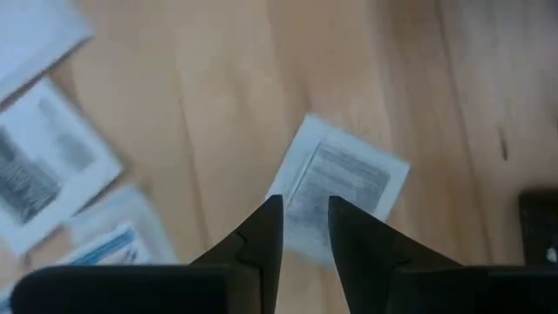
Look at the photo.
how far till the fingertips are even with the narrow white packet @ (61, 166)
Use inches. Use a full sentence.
The approach-axis offset between the TCP and the narrow white packet @ (61, 166) is 0.6 inches.
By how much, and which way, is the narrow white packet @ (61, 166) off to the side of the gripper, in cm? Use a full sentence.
The horizontal offset in the image from the tool tip to the narrow white packet @ (61, 166) is 10.3 centimeters left.
